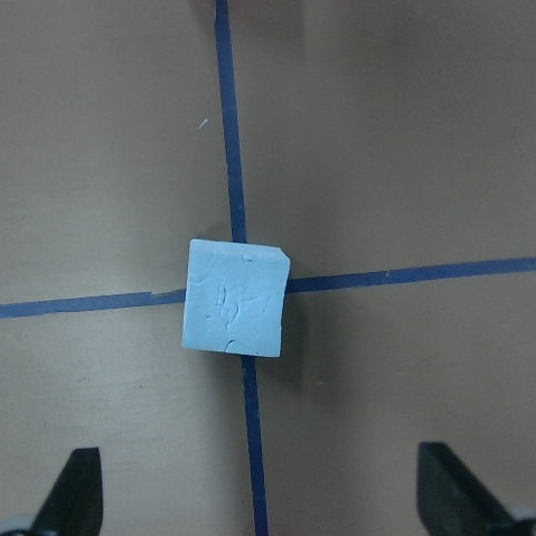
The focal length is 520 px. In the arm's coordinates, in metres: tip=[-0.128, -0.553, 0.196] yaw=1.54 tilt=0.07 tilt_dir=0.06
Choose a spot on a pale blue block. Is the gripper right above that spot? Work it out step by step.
Pale blue block: at (236, 280)
Where the gripper would land: (234, 320)
Offset right in the picture ≈ 0.001 m
Offset up in the picture ≈ 0.026 m
Picture right, in the arm's axes = (cos(yaw), sin(yaw)) = (cos(1.54), sin(1.54)) = (0.031, 1.000)
Picture up, in the arm's axes = (-sin(yaw), cos(yaw)) = (-1.000, 0.031)
Move = offset right · picture right + offset up · picture up = 0.001 · (0.031, 1.000) + 0.026 · (-1.000, 0.031) = (-0.026, 0.002) m
Goal = tip + move = (-0.128, -0.553) + (-0.026, 0.002) = (-0.154, -0.551) m
Length of the move = √((-0.026)² + 0.002²) = 0.026 m
Lined up (within 0.02 m)? 0.026 ≥ 0.02, so no
